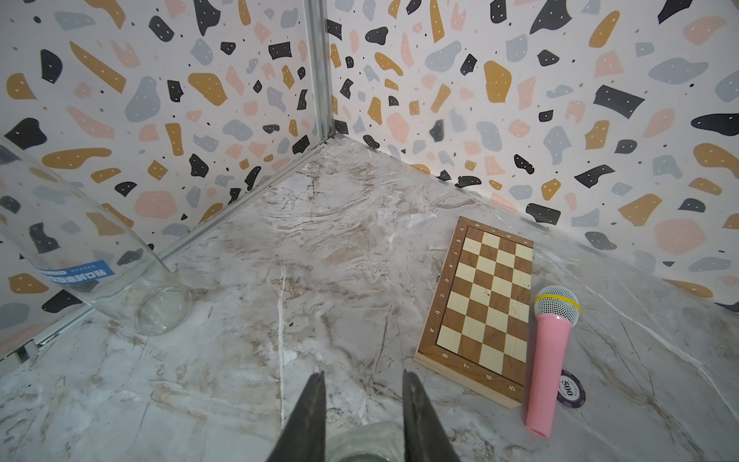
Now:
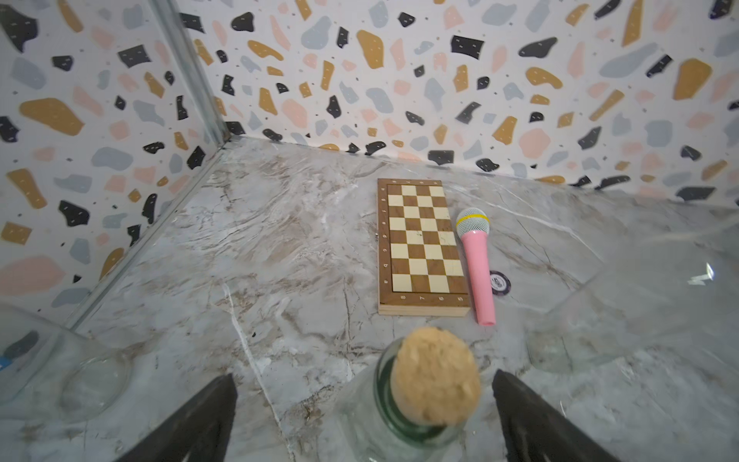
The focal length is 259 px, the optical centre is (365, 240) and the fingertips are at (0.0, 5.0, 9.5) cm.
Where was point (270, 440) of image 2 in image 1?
[269, 433]
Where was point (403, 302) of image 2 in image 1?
[443, 361]
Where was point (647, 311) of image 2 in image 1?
out of view
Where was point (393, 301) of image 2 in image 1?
[432, 354]
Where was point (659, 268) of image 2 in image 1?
out of view
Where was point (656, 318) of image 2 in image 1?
out of view
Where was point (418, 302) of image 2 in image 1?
[461, 369]
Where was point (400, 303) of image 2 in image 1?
[439, 360]
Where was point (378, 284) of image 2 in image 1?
[423, 328]
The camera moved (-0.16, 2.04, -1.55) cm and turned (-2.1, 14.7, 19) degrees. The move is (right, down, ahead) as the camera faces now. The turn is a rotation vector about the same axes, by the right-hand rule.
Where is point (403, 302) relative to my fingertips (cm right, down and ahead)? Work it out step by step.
In image 1: (443, 361)
Lens distortion: small, but non-square pixels can throw off triangulation
Depth by eye ≈ 34.1 cm
Right of the camera ≈ 5.0 cm
Down from the camera ≈ 7.7 cm
From the fingertips = (right, down, depth) − fingertips = (5.0, 7.7, 34.1) − (0.0, 5.0, 9.5) = (5.0, 2.7, 24.6) cm
Between the fingers? no
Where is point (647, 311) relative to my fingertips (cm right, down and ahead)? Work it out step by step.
In image 1: out of view, so can't triangulate
Depth by eye ≈ 20.7 cm
Right of the camera ≈ 22.8 cm
Down from the camera ≈ 5.3 cm
From the fingertips = (right, down, depth) − fingertips = (22.8, 5.3, 20.7) − (0.0, 5.0, 9.5) = (22.8, 0.3, 11.2) cm
Between the fingers? no
